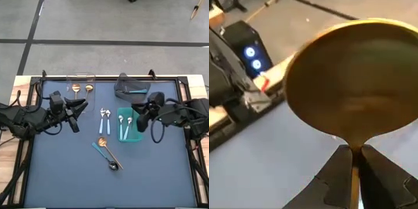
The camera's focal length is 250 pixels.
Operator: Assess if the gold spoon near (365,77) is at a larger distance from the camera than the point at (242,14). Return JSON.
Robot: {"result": false}
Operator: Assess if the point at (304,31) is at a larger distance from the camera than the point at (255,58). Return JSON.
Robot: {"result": true}
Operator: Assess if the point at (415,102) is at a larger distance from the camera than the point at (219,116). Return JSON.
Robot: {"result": false}
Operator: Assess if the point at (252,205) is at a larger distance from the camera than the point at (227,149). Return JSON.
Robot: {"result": false}
